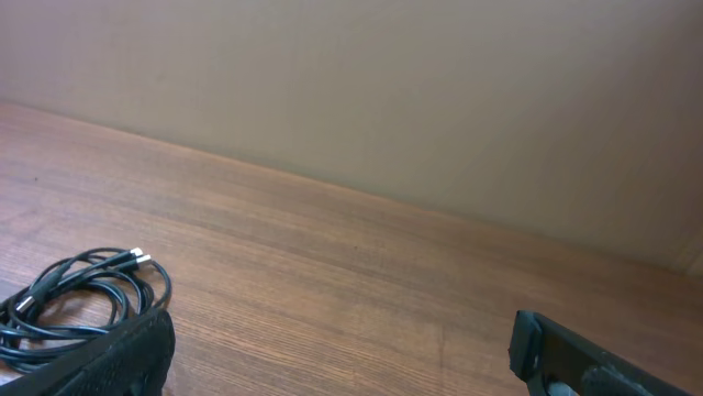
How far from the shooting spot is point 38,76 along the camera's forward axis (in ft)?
2.209

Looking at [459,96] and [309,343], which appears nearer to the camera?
[309,343]

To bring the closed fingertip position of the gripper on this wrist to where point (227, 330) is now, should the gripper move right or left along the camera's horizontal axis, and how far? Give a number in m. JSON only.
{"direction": "left", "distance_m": 0.106}

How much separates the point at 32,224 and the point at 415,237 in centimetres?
47.1

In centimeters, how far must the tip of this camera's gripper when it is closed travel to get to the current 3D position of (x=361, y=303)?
29.6

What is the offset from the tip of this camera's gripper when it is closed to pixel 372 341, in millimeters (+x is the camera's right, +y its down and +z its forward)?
(23, 102, 241)

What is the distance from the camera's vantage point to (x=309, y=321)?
34.1 centimetres

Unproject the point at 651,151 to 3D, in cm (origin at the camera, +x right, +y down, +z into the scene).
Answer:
(47.8, -7.2, 55.5)

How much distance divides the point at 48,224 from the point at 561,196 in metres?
0.730

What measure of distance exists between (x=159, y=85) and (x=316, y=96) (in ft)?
0.964

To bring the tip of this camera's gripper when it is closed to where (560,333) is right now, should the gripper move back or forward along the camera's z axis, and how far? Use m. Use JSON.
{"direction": "back", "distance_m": 0.017}

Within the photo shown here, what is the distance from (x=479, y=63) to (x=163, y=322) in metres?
0.571

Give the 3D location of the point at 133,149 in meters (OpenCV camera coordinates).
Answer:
(-0.372, -0.083, 0.614)

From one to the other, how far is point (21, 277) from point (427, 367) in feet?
1.231

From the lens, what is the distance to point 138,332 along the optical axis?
7.9 cm

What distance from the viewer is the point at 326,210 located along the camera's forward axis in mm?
554

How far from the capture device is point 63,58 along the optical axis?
2.140 ft

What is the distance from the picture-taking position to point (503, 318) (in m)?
0.405

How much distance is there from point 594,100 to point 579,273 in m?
0.264

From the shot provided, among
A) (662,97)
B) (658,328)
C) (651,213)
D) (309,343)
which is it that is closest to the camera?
(309,343)

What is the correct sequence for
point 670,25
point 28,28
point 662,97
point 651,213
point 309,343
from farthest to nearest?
point 28,28 → point 651,213 → point 662,97 → point 670,25 → point 309,343

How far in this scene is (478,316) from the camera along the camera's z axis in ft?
1.313

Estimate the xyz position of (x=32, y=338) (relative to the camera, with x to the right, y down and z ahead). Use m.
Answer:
(-0.236, 0.106, 0.264)

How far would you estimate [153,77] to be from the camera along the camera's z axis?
0.640 metres

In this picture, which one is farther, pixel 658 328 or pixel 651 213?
pixel 651 213

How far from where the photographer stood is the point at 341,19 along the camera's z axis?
0.552 meters
